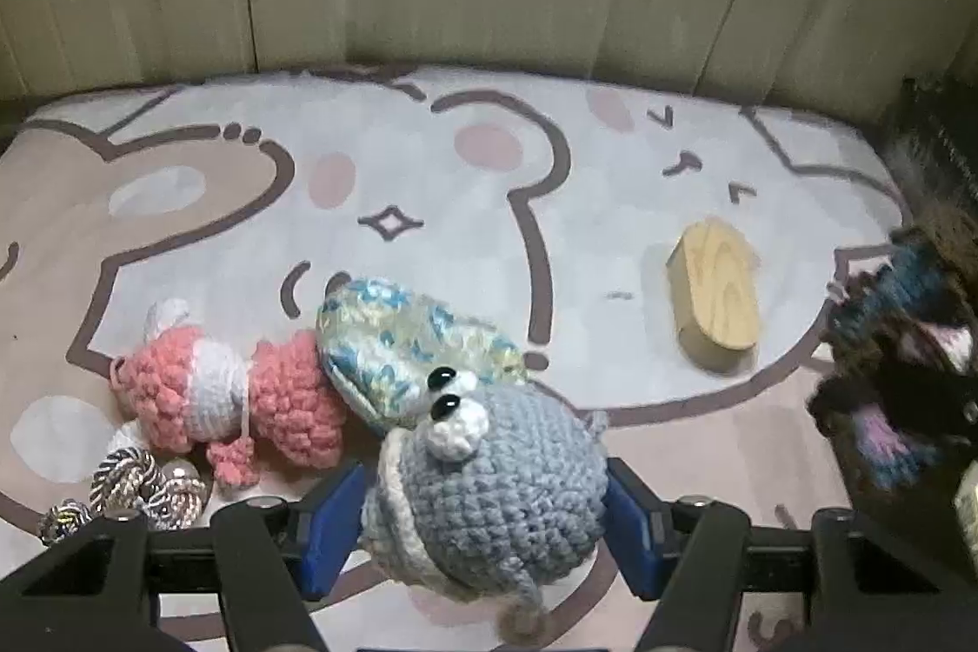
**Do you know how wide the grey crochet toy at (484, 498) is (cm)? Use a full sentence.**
The breadth of the grey crochet toy at (484, 498) is about 5.0 cm.

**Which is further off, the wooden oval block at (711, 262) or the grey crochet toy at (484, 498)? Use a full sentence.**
Of the pair the wooden oval block at (711, 262) and the grey crochet toy at (484, 498), the one farther out is the wooden oval block.

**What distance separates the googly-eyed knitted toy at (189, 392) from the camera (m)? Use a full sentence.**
Seen from the camera, the googly-eyed knitted toy at (189, 392) lies at a depth of 0.252 m.

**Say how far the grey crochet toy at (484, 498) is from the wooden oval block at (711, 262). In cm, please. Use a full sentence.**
The distance of the grey crochet toy at (484, 498) from the wooden oval block at (711, 262) is about 27.7 cm.

